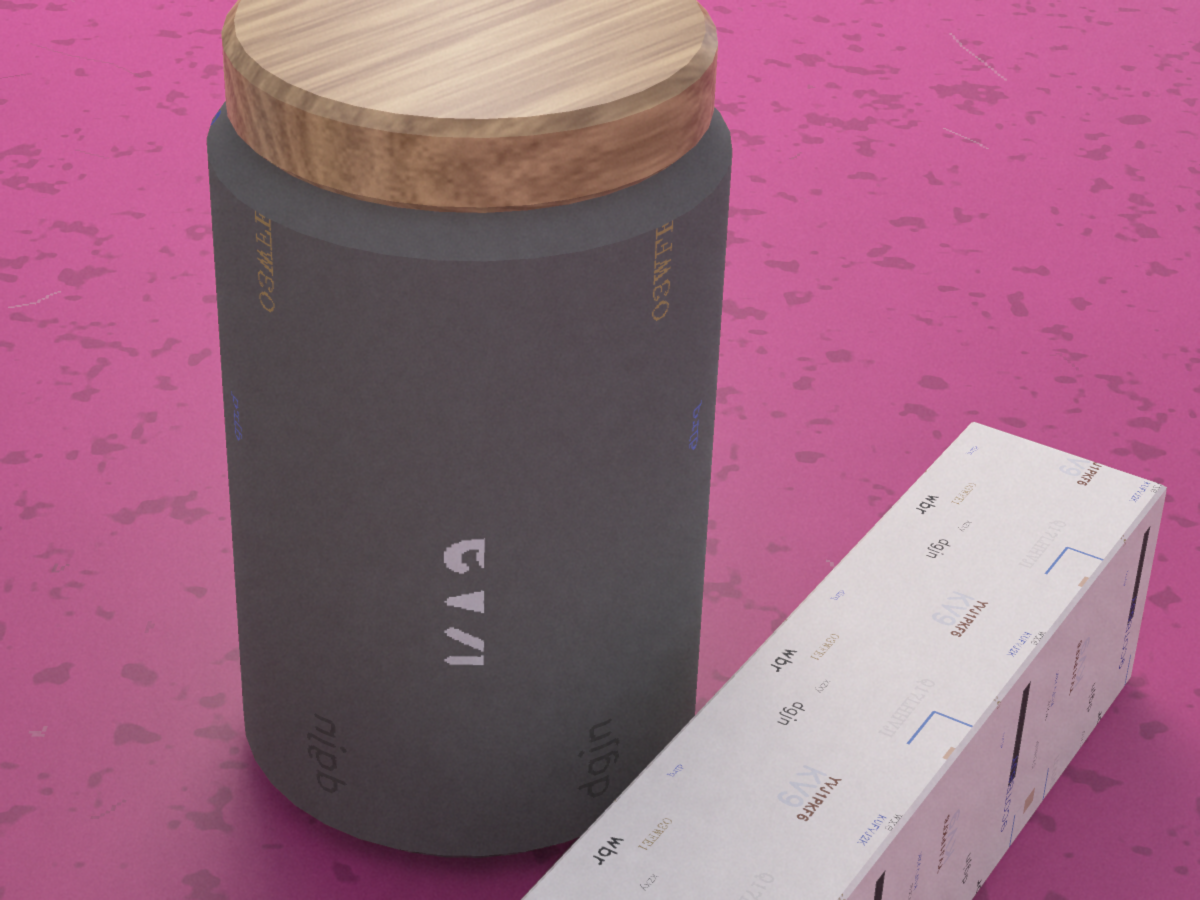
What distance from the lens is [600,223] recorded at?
0.35 metres

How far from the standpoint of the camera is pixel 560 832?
41.3 centimetres

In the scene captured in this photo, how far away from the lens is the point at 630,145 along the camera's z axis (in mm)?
352

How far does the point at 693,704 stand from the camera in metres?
0.44

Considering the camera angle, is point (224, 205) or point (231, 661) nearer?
point (224, 205)

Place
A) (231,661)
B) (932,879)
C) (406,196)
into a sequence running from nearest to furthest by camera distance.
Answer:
(406,196), (932,879), (231,661)

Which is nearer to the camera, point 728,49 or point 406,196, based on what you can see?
point 406,196

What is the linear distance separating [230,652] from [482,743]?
8.6 centimetres

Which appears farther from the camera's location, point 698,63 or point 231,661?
point 231,661

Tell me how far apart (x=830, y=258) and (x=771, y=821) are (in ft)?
0.88

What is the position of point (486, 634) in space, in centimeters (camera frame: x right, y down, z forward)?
(-1.8, 2.9, 38.5)

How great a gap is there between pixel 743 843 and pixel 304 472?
0.293 ft

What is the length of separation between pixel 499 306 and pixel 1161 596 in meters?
0.20

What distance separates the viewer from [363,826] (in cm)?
41.2

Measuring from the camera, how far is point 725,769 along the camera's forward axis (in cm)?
37.1

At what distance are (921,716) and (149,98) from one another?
0.37m

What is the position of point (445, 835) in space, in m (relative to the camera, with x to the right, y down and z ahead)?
(-0.026, 0.065, 0.408)

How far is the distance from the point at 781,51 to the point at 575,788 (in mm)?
355

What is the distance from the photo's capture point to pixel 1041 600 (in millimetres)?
410

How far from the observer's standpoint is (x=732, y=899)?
347 millimetres

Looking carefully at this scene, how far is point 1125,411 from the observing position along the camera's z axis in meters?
0.55

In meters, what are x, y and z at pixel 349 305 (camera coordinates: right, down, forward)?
(-0.037, -0.021, 0.356)

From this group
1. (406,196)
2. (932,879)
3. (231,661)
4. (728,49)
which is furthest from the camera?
(728,49)
